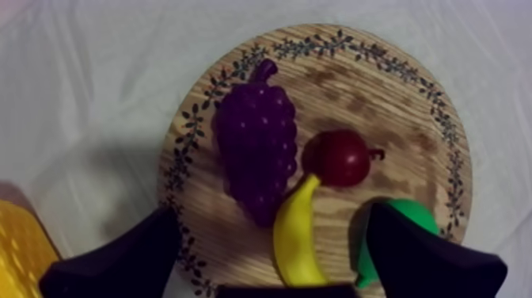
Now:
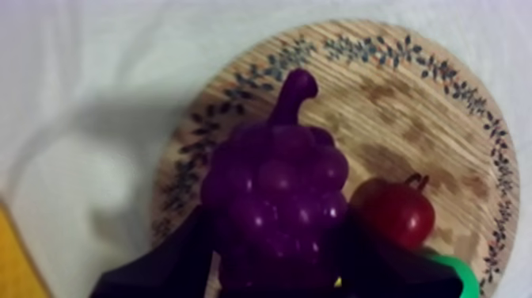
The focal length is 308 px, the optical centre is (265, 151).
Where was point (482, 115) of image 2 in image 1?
[416, 81]
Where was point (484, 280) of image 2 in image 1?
[451, 224]
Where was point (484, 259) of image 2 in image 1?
[446, 205]
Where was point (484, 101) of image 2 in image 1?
[416, 70]
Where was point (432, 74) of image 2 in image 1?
[364, 56]
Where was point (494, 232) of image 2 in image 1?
[449, 179]
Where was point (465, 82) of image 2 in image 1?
[395, 57]
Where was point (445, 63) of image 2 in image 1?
[374, 45]
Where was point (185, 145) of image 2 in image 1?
[180, 136]
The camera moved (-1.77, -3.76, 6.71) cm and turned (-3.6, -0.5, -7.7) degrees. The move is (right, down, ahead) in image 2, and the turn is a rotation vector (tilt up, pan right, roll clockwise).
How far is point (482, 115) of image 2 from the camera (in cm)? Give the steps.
In image 1: (416, 81)
Lens distortion: too large to triangulate
Estimated depth ~ 21.6 cm
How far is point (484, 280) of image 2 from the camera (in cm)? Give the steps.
In image 1: (451, 224)
Lens distortion: too large to triangulate
Estimated depth ~ 22.0 cm
